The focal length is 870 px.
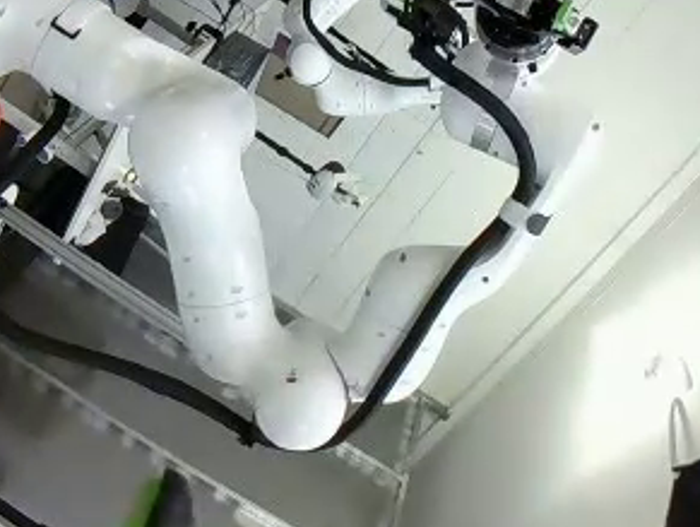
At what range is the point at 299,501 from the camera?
4.09m

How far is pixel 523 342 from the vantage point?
4.41 meters

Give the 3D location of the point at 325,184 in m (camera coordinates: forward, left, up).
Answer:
(3.470, 0.096, 0.316)

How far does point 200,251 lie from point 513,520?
10.009ft

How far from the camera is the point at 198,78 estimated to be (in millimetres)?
942

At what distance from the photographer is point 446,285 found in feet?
3.09

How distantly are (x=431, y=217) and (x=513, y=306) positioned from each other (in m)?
0.64

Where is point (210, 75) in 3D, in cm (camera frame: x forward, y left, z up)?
(96.0, 15.8, 21.0)

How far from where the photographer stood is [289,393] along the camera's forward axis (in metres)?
0.99

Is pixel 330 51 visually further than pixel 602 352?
No

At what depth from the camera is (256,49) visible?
268.5 cm

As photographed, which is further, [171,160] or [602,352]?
[602,352]

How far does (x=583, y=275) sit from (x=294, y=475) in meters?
1.71

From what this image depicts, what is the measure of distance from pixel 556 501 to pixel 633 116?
5.524ft

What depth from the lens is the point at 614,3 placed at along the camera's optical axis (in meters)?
3.44

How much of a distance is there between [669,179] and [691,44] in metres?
0.64

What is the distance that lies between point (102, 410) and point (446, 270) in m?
3.01

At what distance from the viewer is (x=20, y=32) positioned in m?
0.88

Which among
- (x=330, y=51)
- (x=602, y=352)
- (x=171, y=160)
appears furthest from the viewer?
(x=602, y=352)

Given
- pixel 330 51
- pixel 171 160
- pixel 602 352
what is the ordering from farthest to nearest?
pixel 602 352 > pixel 330 51 > pixel 171 160

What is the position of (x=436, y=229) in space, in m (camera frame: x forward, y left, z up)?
(4.120, -0.409, 0.159)

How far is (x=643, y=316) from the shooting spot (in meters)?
3.57
